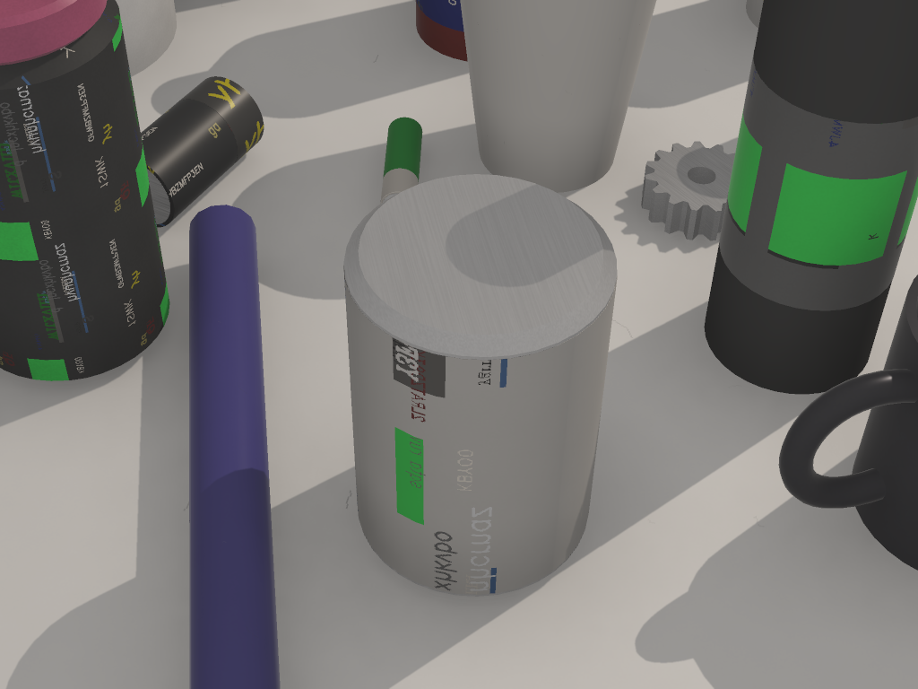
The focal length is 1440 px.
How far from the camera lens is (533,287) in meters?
0.376

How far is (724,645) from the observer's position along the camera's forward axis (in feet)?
1.403

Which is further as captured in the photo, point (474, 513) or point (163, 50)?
point (163, 50)

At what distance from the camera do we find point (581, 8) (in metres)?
0.509

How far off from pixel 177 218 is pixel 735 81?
0.254m

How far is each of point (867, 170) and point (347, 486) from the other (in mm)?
191

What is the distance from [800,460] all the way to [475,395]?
0.108 m

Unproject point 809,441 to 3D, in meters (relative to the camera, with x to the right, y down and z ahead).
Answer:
(0.101, 0.028, 0.414)

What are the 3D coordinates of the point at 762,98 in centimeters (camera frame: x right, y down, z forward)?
(9.3, -7.5, 43.9)

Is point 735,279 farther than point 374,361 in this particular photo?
Yes

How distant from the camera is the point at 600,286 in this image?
1.240 ft

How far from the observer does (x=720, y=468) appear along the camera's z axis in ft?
1.565

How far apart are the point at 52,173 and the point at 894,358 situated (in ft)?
0.849

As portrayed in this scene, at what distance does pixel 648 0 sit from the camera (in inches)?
20.70

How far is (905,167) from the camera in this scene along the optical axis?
438mm

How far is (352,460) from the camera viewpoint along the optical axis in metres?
0.477

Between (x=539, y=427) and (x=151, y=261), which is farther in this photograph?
(x=151, y=261)
